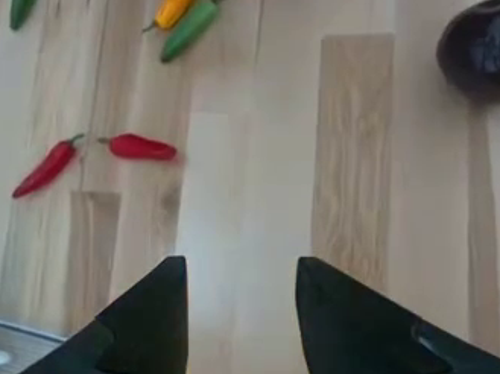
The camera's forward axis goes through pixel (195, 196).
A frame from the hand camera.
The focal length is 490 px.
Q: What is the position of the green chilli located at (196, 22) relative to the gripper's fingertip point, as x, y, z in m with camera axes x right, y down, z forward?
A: (-0.010, -0.142, 0.238)
